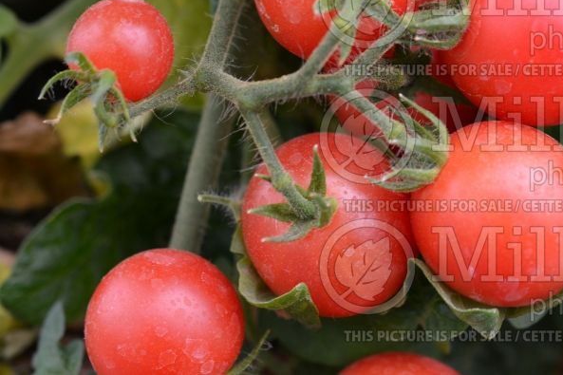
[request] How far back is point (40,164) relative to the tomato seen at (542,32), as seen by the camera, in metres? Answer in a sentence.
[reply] The distance from the camera to point (40,164) exceeds that to the tomato seen at (542,32) by 0.10 m.
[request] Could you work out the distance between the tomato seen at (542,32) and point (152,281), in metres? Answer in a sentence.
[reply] The actual distance between the tomato seen at (542,32) and point (152,281) is close to 0.07 m.
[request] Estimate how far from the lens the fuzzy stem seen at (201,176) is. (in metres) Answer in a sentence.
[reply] The fuzzy stem seen at (201,176) has a depth from the camera of 0.22 m.
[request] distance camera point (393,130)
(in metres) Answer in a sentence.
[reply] From the viewpoint of this photo, point (393,130) is 0.18 m away.
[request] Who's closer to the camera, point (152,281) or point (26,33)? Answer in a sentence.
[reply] Point (152,281) and point (26,33) differ in depth, and the closer of them is point (152,281).
